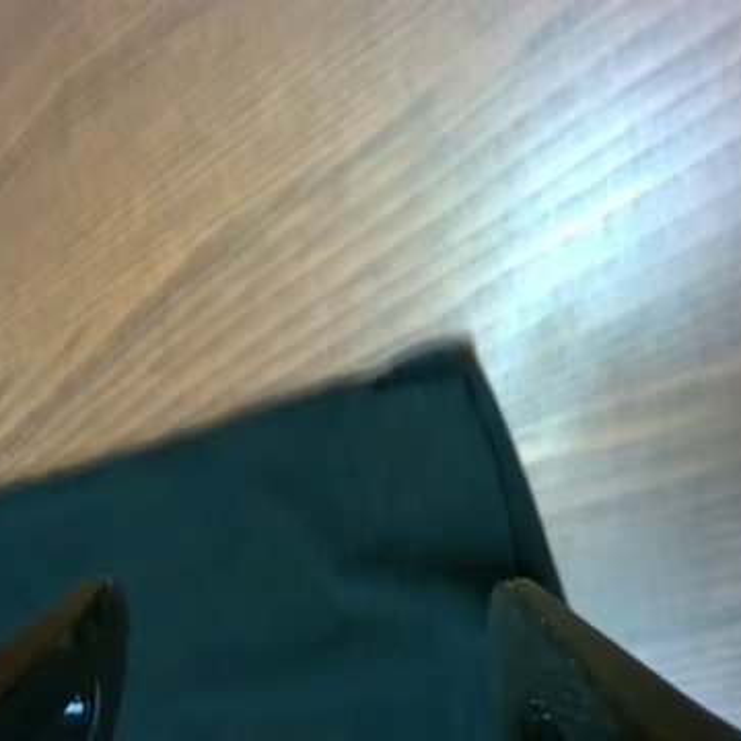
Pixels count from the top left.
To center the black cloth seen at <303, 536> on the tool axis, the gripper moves 0.1 in left and 4.3 in down.
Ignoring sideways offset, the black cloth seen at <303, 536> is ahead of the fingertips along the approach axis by 6.0 in.
